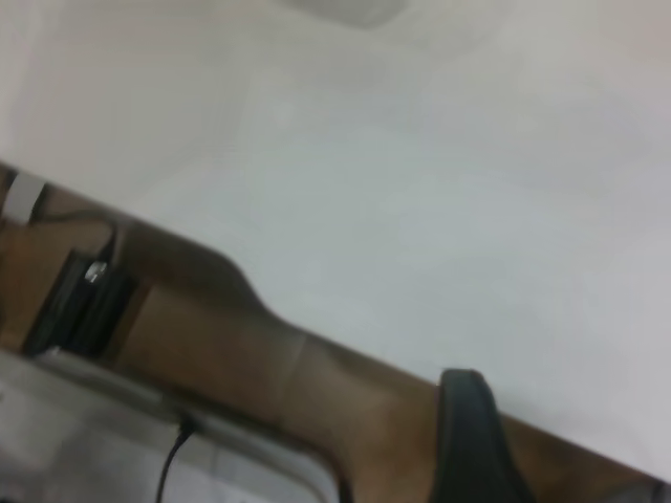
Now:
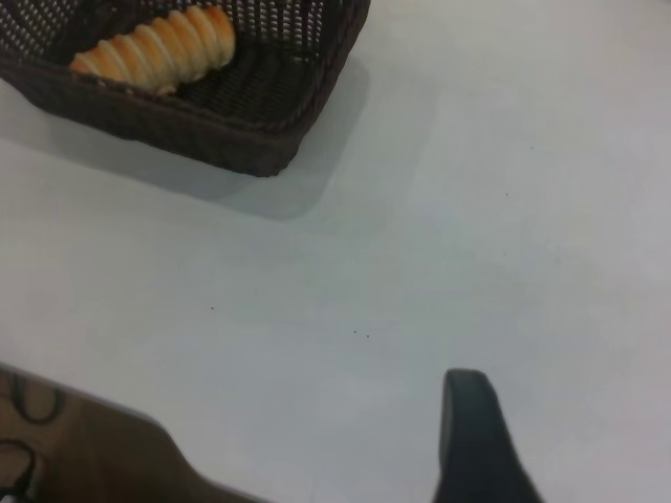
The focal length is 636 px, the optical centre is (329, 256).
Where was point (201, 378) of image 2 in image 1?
[274, 220]
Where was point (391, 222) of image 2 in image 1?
[492, 38]
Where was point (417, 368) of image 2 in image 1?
[507, 218]
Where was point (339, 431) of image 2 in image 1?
[416, 282]
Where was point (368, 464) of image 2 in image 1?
[445, 317]
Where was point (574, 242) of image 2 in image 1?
out of view
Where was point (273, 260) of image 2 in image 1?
[350, 85]
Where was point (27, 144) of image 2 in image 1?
out of view
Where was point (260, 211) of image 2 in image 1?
[336, 21]
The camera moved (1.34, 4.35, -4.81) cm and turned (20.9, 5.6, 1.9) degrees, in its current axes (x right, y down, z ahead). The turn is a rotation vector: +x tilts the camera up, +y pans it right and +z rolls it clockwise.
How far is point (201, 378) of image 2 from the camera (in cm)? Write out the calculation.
Match in image 1: (274, 220)
Lens distortion: small
Corrected for the turn = (274, 220) rotated by (-20.9, -5.6, -1.9) degrees = (208, 463)
Shift in y = 463 − 378 = 85 px
Pixels from centre = 463 − 256 = 207 px
Depth = (focal length × move down − pixels from centre × move ahead) / shift = (636 × 4.35 − 207 × (-4.81)) / 85 = (2766.6 − (-995.67)) / 85 = 3762.27 / 85 = 44.3 cm
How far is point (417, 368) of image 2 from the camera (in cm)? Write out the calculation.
Match in image 1: (507, 218)
Lens distortion: small
Corrected for the turn = (507, 218) rotated by (-20.9, -5.6, -1.9) degrees = (450, 449)
Shift in y = 449 − 368 = 81 px
Pixels from centre = 449 − 256 = 193 px
Depth = (focal length × move down − pixels from centre × move ahead) / shift = (636 × 4.35 − 193 × (-4.81)) / 81 = (2766.6 − (-928.33)) / 81 = 3694.93 / 81 = 45.6 cm
